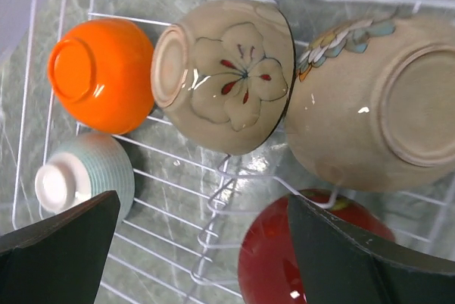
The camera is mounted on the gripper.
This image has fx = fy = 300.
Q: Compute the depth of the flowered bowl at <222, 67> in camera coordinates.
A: ~6.7 inches
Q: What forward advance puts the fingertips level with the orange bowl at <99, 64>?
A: ~5.8 inches
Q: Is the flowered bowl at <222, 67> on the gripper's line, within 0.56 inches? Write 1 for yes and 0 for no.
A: 0
